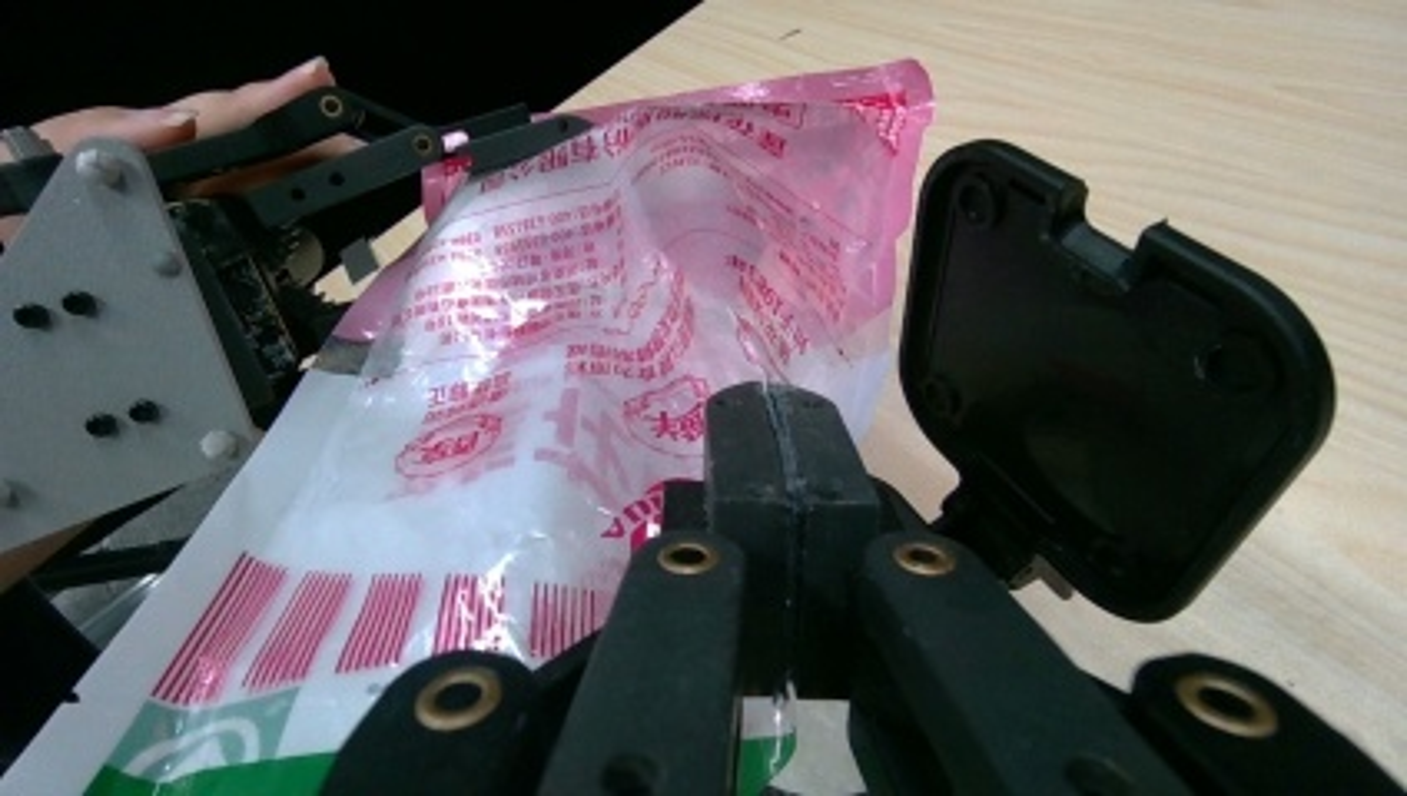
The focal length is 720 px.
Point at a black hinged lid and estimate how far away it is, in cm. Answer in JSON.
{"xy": [1116, 373], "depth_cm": 11.1}
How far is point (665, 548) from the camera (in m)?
0.07
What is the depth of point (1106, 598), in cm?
13.2
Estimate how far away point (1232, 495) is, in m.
0.10
